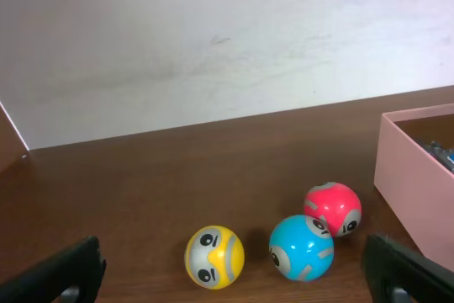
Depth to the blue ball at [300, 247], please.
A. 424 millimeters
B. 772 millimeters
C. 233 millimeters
C. 233 millimeters
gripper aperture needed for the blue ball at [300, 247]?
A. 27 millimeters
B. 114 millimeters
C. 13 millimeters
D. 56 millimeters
D. 56 millimeters
